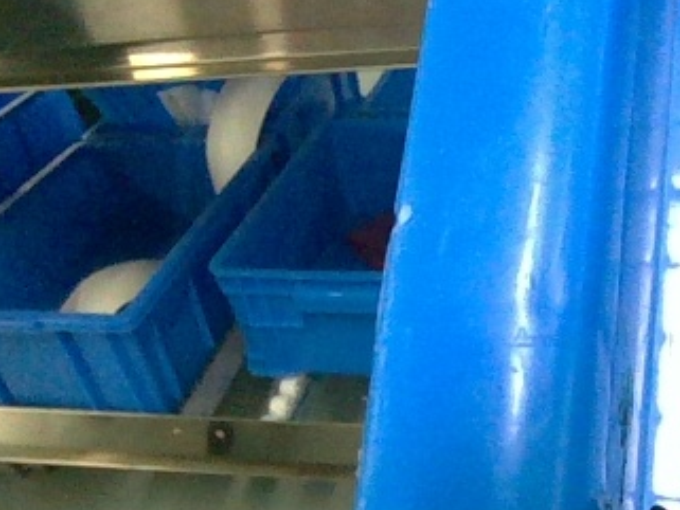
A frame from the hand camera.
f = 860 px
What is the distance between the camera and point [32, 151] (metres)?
1.631 metres
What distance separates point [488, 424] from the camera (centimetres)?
6.4 centimetres
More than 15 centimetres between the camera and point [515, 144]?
nope
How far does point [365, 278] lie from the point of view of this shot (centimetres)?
93.9 centimetres
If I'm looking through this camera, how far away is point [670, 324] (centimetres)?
20.6 centimetres
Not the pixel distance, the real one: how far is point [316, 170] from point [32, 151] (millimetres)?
637 millimetres
